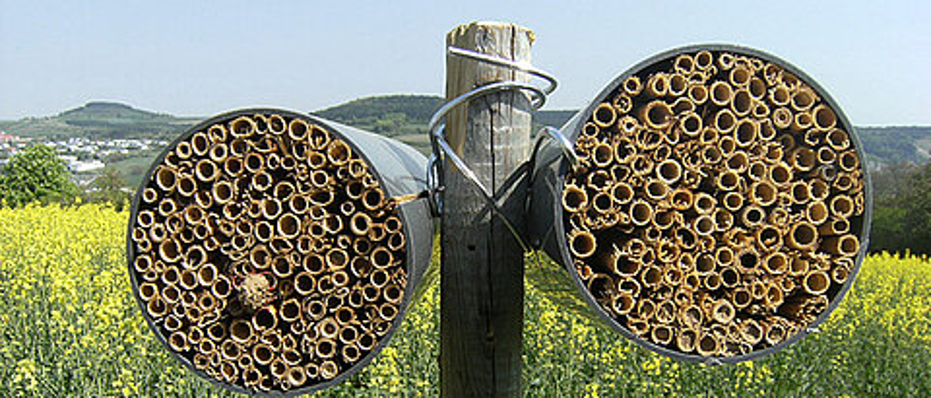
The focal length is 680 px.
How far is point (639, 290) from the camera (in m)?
0.339
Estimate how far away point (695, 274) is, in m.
0.342
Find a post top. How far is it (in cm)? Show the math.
Location: (485, 30)
Edge pixels: (447, 33), (528, 28)
Apparent size = sqrt((528 - 447)**2 + (33 - 28)**2) = 81 px
True size ~ 5.1 cm
Depth = focal length * true size / apparent size = 680 * 5.1 / 81 = 42.8 cm
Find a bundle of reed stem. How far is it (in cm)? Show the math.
Location: (712, 202)
Edge pixels: (712, 354), (716, 51)
Apparent size = sqrt((716 - 712)**2 + (354 - 51)**2) = 303 px
True size ~ 15.3 cm
Depth = focal length * true size / apparent size = 680 * 15.3 / 303 = 34.3 cm
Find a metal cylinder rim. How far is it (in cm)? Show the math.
Location: (561, 216)
Edge pixels: (553, 193), (871, 208)
Apparent size = sqrt((871 - 553)**2 + (208 - 193)**2) = 318 px
True size ~ 15.6 cm
Depth = focal length * true size / apparent size = 680 * 15.6 / 318 = 33.4 cm
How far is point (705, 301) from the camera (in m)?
0.345
